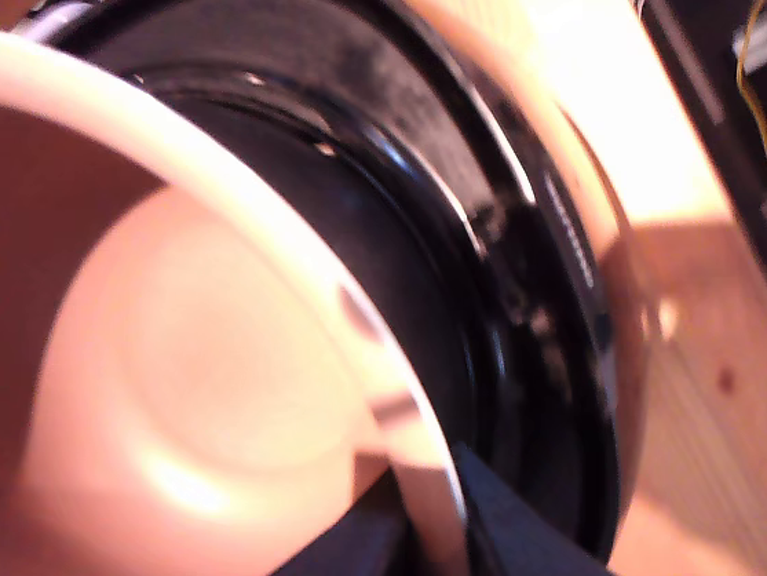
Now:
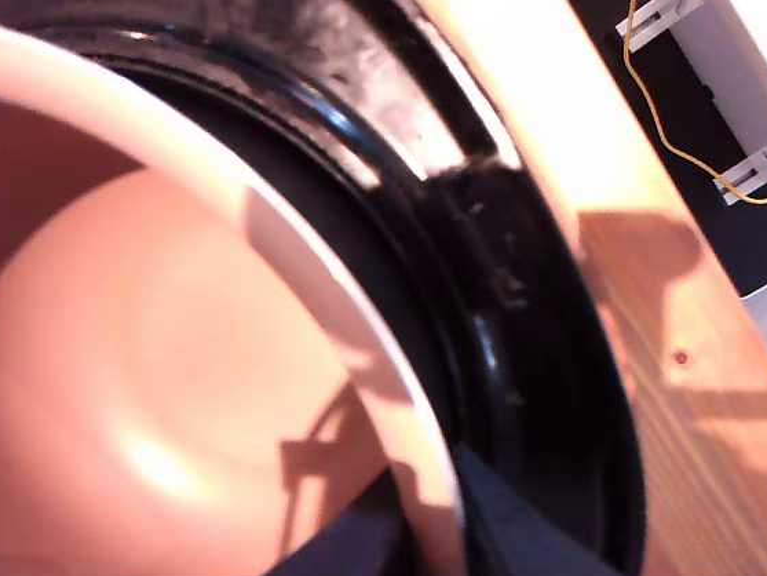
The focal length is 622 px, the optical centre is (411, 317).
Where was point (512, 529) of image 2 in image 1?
on the gripper
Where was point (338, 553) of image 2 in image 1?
on the gripper
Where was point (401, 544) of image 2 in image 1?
on the gripper
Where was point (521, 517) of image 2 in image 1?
on the gripper
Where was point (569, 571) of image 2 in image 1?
on the gripper
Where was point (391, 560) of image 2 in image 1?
on the gripper
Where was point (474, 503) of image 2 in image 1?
on the gripper
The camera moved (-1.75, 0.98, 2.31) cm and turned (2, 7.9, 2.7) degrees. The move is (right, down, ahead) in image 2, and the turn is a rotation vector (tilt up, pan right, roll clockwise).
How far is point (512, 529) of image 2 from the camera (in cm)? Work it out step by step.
In image 1: it moves with the camera, so can't triangulate
Depth by eye ≈ 9.2 cm
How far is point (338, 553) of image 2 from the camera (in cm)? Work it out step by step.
In image 1: it moves with the camera, so can't triangulate
Depth by eye ≈ 8.8 cm
